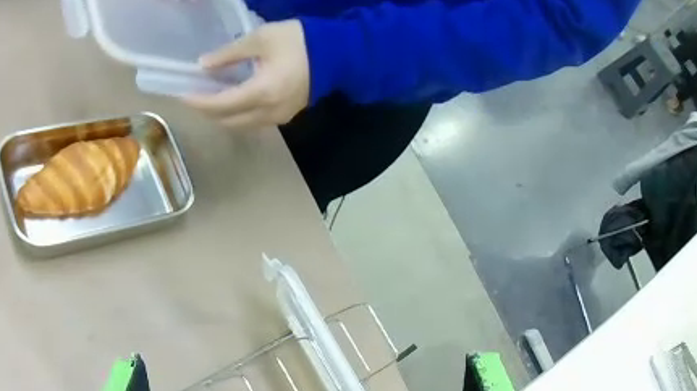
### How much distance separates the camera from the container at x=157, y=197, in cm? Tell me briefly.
Looks like 63.6 cm.

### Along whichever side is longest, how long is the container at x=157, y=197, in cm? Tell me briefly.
19.1 cm end to end.

